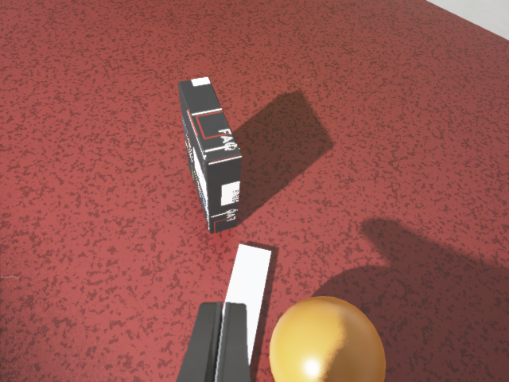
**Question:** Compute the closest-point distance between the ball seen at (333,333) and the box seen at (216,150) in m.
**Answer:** 0.074 meters

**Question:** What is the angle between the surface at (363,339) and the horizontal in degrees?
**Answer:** 23°

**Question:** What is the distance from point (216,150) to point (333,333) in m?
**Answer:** 0.110 meters

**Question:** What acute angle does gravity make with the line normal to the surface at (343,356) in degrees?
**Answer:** 9°

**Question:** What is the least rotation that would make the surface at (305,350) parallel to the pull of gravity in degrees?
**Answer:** 54°

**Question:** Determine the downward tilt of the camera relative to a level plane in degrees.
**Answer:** 56°

